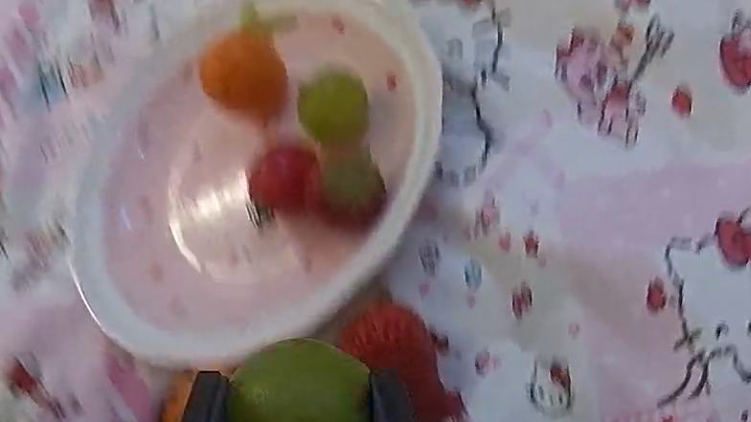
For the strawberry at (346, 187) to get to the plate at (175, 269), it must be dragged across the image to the left.
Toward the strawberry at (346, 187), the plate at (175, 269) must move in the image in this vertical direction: up.
